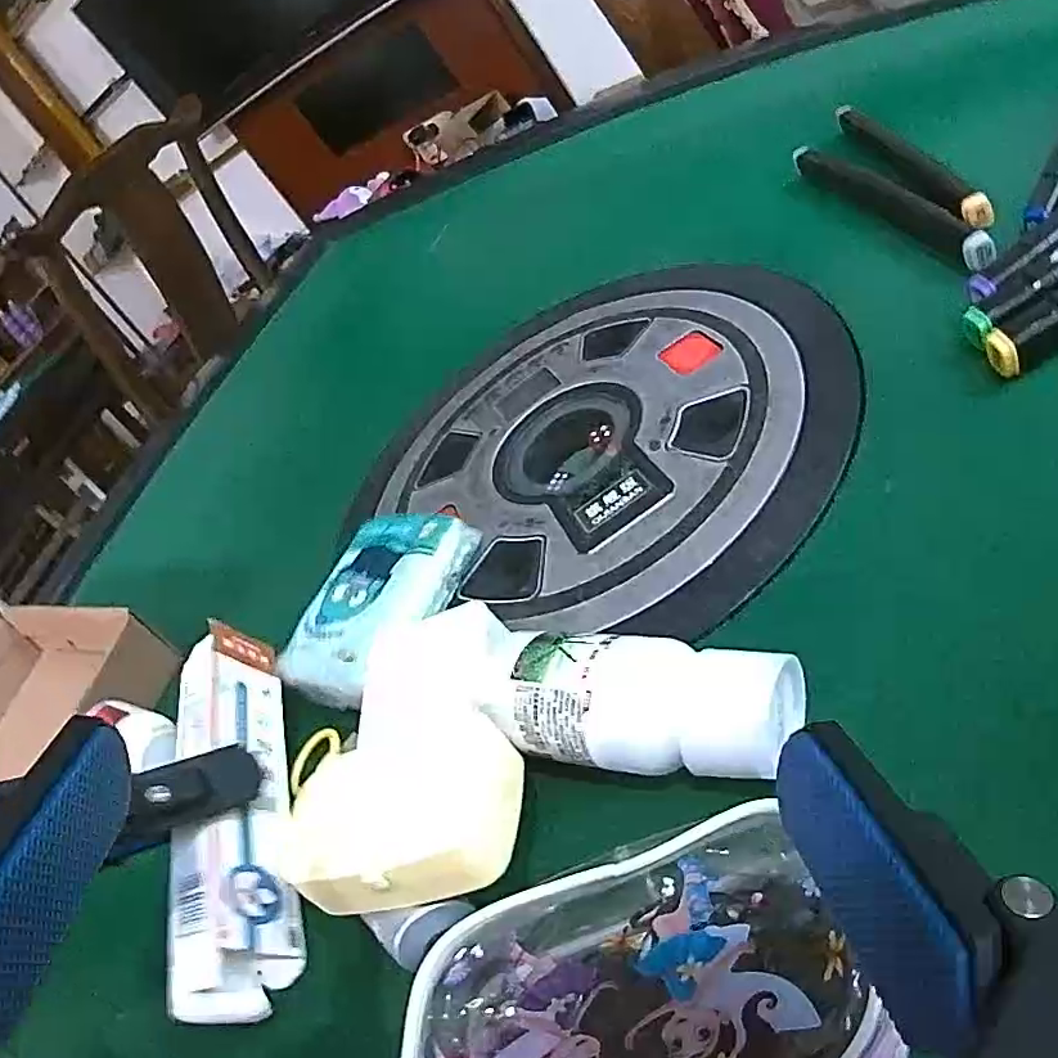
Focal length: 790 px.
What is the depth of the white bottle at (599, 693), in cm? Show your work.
Actual span ≈ 3.2 cm
Edge pixels: (588, 763), (609, 635)
Apparent span = sqrt((609 - 588)^2 + (763 - 635)^2) = 130 px
Depth = focal length * actual span / apparent span = 790 * 3.2 / 130 = 19.4 cm
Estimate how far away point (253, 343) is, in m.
0.69
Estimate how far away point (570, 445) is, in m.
0.31
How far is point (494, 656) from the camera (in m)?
0.21
